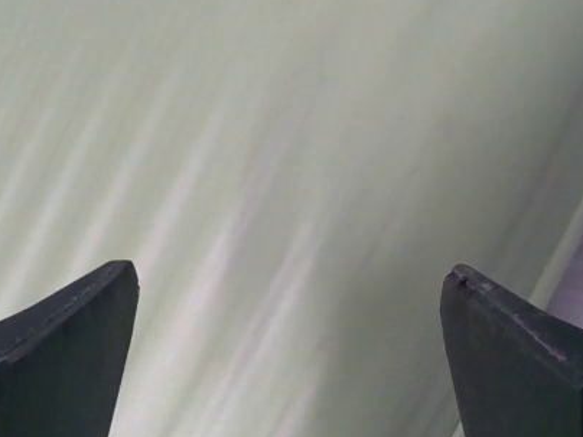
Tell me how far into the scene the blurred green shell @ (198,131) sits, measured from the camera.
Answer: 243 mm
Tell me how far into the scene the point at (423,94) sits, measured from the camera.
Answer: 204 mm
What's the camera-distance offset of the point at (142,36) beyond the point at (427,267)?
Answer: 63 mm
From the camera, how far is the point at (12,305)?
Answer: 277 mm
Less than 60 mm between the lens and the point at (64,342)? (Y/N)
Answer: N
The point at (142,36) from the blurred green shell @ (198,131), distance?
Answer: 56 mm
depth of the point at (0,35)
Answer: 308 mm
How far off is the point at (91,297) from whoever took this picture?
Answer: 121 mm
